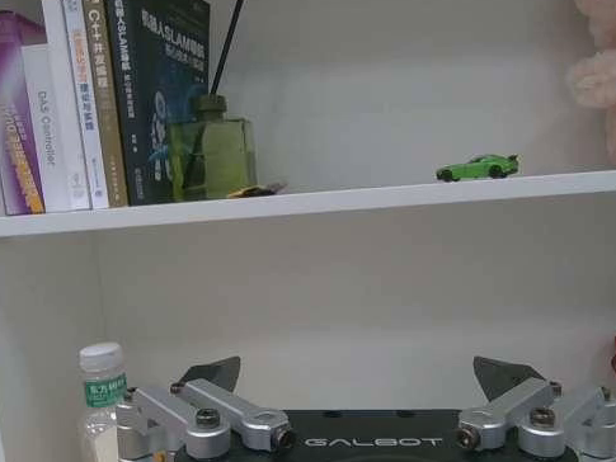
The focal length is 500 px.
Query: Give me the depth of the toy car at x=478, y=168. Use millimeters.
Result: 493
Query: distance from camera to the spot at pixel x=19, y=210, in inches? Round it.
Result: 21
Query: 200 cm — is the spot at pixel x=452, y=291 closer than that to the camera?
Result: Yes
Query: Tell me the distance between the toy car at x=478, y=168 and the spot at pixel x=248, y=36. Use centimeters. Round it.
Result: 37
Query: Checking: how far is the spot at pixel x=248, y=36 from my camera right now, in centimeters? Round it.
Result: 68
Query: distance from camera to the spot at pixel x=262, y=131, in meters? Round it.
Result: 0.69
